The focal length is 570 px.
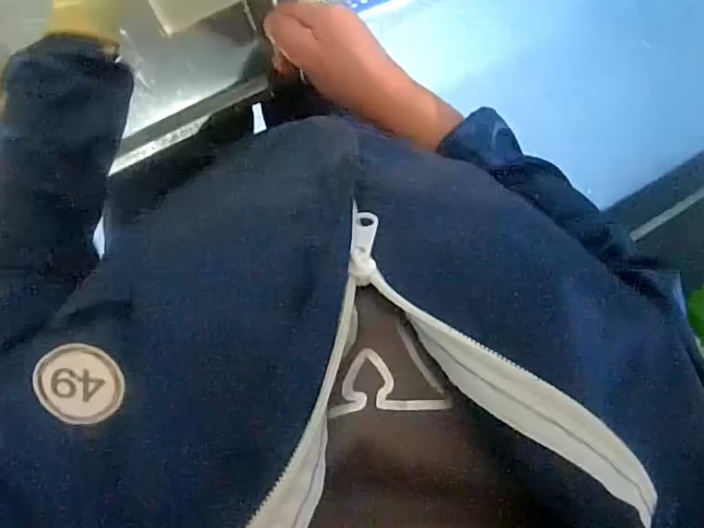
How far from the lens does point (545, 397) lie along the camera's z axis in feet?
0.508

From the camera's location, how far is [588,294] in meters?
0.243

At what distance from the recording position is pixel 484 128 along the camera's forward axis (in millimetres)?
391

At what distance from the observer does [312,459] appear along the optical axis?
153 mm

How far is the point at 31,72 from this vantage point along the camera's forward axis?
1.046 feet

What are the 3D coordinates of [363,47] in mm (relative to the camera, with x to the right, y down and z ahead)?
(12, -160, 402)

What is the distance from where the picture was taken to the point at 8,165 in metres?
0.308

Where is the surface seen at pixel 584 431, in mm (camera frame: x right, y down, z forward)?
(69, 50, 151)

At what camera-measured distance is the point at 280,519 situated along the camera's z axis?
0.460 feet

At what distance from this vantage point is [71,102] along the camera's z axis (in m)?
0.331

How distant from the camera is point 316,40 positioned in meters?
0.394
